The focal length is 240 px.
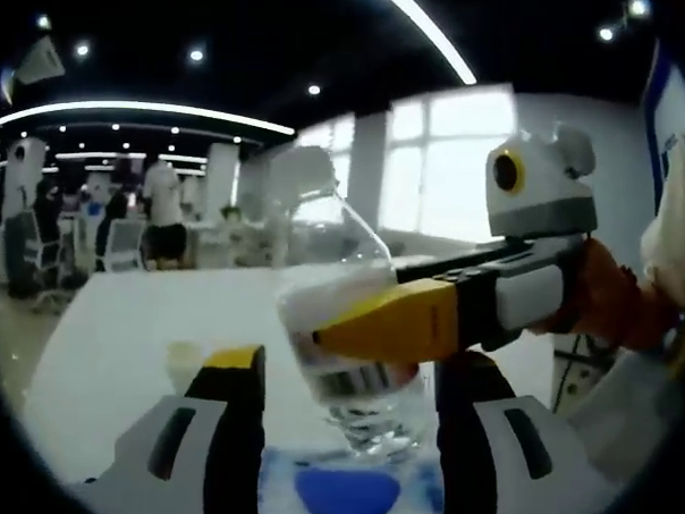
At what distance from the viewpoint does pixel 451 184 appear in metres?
2.273

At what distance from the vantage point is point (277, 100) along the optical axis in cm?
334.9

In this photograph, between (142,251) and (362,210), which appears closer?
(142,251)

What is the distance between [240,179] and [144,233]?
4287 mm

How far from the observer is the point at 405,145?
2.652m

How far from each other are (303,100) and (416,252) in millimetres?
3080

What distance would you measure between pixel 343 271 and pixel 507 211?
0.114m

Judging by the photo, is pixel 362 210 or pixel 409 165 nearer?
pixel 409 165

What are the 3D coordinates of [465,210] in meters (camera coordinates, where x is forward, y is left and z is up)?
(2.186, -1.248, 0.462)

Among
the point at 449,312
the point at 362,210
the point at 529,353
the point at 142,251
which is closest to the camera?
the point at 449,312

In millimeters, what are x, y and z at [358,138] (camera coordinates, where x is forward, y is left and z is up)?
(3208, -236, 1713)

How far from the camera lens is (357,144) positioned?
3.227 metres

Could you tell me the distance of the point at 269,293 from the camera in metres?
0.775

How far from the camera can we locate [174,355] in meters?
0.254

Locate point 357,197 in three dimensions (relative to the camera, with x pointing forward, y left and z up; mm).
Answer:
(3284, -213, 820)

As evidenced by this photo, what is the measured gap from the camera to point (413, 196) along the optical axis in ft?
8.672

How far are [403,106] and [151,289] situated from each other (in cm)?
320.2

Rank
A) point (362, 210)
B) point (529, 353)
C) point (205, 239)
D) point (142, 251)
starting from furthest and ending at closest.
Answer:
1. point (362, 210)
2. point (205, 239)
3. point (142, 251)
4. point (529, 353)

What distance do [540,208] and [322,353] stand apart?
128 millimetres

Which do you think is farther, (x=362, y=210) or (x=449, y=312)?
(x=362, y=210)

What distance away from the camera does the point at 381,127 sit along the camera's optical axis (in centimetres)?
288.6

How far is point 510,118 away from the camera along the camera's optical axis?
5.482 ft

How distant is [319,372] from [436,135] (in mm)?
2864
